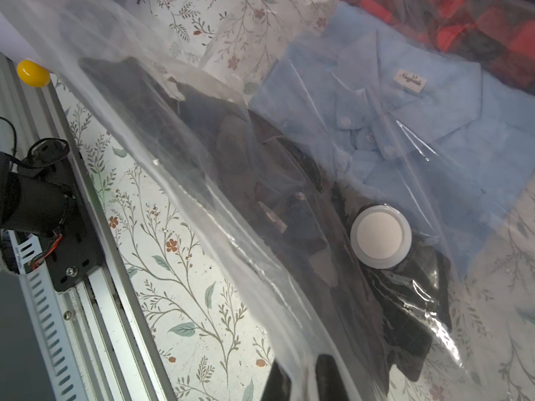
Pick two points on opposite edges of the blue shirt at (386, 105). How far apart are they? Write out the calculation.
Actual size ≈ 30.8 cm
Edges: (293, 42), (518, 195)
Size in the image = √((518 - 293)² + (195 - 42)²) = 272 px
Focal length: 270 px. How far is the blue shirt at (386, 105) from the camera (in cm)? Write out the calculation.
Depth = focal length × actual size / size in the image = 270 × 30.8 / 272 = 30.6 cm
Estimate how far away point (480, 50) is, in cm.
28.3
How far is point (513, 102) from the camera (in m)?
0.277
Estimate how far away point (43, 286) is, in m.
0.361
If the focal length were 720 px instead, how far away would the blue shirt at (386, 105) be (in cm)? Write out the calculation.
Depth = focal length × actual size / size in the image = 720 × 30.8 / 272 = 81.5 cm
